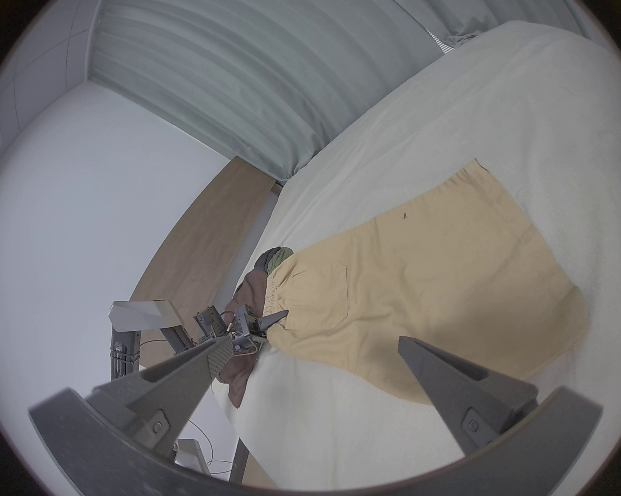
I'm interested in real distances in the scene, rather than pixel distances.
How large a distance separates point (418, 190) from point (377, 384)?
0.31m

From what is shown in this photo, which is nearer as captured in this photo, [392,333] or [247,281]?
[392,333]

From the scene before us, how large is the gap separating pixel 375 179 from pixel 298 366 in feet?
1.47

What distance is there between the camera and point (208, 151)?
1.21m

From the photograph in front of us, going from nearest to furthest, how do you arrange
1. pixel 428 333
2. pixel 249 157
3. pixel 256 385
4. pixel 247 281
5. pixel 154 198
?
pixel 428 333 → pixel 256 385 → pixel 247 281 → pixel 154 198 → pixel 249 157

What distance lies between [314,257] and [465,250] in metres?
0.27

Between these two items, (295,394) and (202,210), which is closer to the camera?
(295,394)

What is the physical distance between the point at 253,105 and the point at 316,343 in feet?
4.44

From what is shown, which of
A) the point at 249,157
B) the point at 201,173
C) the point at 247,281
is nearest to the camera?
the point at 247,281

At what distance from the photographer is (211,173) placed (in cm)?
117.1

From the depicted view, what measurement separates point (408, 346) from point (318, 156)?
1.19m

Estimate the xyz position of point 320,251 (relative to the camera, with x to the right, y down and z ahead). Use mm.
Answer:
(20, 7, 365)

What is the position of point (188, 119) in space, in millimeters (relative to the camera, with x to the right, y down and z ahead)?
(-925, -971, 1018)

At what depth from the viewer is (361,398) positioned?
0.18m

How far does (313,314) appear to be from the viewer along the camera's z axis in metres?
0.32

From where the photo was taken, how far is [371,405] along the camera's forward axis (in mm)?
166

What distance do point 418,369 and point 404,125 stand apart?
60.3 centimetres

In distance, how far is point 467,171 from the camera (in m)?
0.19

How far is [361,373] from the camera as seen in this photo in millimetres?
191

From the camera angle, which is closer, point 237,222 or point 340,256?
point 340,256

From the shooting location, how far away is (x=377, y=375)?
0.17 metres

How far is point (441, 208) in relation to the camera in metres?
0.22

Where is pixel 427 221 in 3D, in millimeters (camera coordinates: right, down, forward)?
(172, -39, 233)
